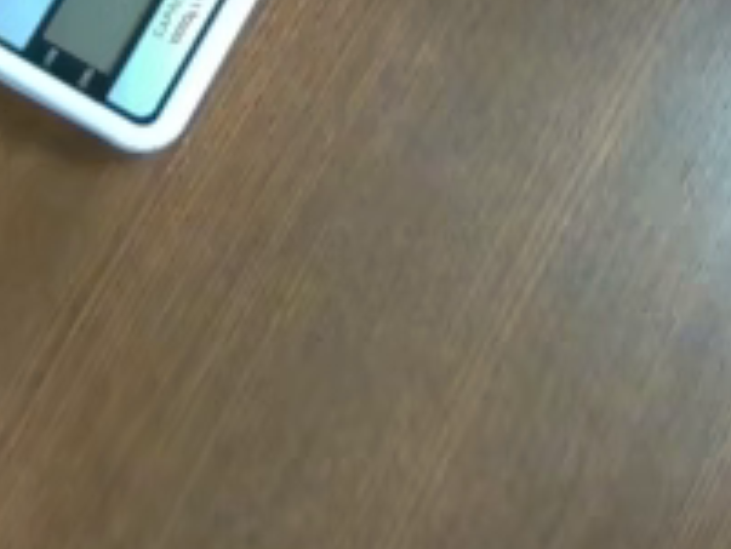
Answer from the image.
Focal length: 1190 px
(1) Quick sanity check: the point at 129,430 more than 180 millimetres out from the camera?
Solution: Yes
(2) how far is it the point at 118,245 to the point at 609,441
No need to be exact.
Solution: 141 millimetres
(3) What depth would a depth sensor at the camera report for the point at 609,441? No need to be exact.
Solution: 330 millimetres
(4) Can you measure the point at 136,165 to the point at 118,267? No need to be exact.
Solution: 28 millimetres
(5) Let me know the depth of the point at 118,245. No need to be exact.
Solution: 312 millimetres
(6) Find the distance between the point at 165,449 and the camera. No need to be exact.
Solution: 309 millimetres
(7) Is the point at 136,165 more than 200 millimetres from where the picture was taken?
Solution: Yes
